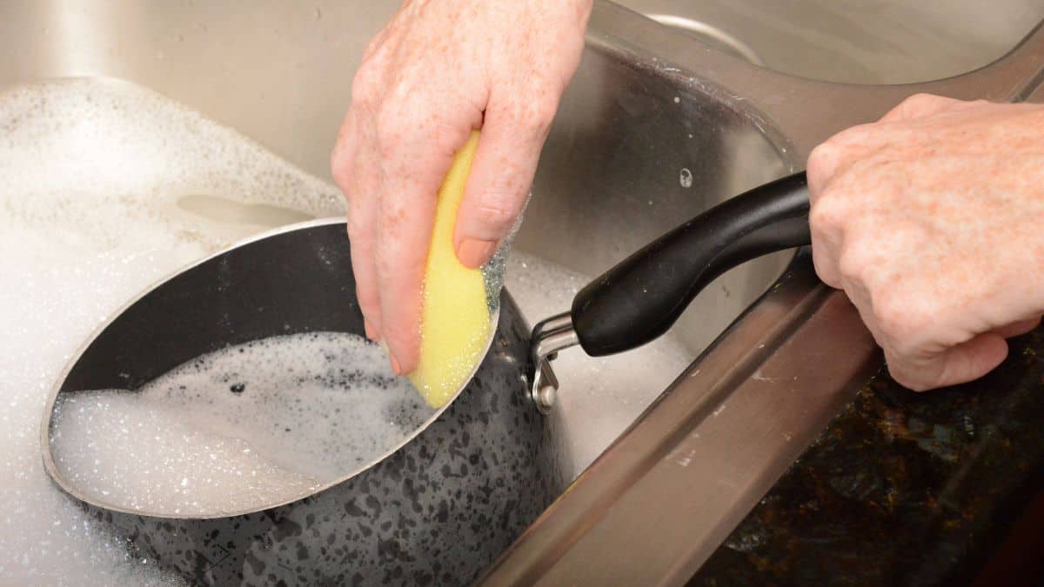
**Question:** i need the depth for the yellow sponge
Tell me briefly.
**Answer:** It's about 24in away.

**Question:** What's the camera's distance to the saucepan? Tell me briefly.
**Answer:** It's roughly 21in from the lens.

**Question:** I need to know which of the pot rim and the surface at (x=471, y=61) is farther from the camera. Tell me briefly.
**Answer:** The surface at (x=471, y=61), by depth.

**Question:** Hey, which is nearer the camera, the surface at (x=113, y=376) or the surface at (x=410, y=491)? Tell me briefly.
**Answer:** The surface at (x=410, y=491) is in front.

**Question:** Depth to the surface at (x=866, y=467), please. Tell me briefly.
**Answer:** About 20in from the camera.

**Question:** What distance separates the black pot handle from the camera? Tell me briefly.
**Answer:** About 22in.

